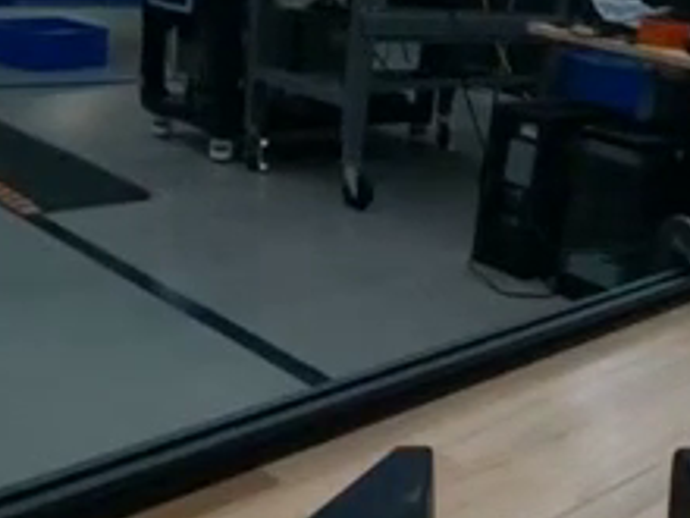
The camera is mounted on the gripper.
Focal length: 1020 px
Quick one: depth of the surface at (450, 98)? Reply in plain English.
From where the picture was taken, the surface at (450, 98) is about 15.9 feet away.

Quick one: depth of the surface at (233, 114)? Reply in plain English.
From where the picture was taken, the surface at (233, 114) is about 14.5 feet away.

Quick one: depth of the surface at (17, 51)? Reply in plain English.
From where the picture was taken, the surface at (17, 51) is about 17.6 feet away.

Quick one: depth of the surface at (293, 108)? Reply in plain English.
From where the picture was taken, the surface at (293, 108) is about 14.7 feet away.

Quick one: depth of the surface at (500, 26)? Reply in plain English.
From where the picture was taken, the surface at (500, 26) is about 13.3 feet away.

Quick one: depth of the surface at (406, 64)? Reply in plain English.
From where the picture was taken, the surface at (406, 64) is about 14.2 feet away.

What's the distance from my viewpoint to the surface at (500, 64)? Reply in plain English.
The surface at (500, 64) has a depth from the camera of 14.5 feet.

What is the direct line distance between the surface at (293, 108) and the surface at (500, 64)? Reply in plain English.
As the crow flies, the surface at (293, 108) to the surface at (500, 64) is 3.0 feet.

